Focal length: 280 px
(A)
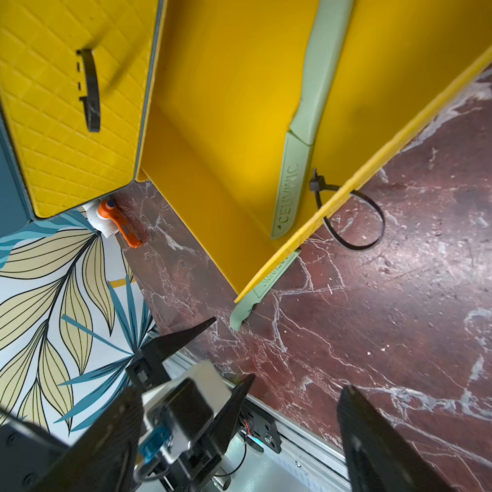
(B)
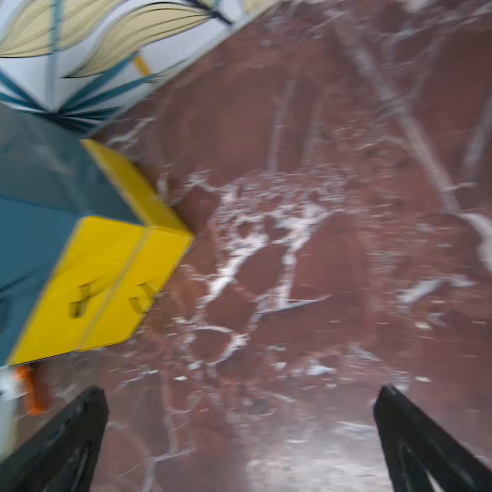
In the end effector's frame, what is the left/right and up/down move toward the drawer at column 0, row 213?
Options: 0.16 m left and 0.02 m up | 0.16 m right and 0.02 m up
0.16 m left and 0.02 m up
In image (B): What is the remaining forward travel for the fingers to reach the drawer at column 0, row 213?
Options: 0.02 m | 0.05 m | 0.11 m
0.11 m
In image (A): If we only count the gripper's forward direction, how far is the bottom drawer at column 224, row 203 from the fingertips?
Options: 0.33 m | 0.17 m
0.17 m
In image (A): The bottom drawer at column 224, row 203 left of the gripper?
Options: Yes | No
Yes
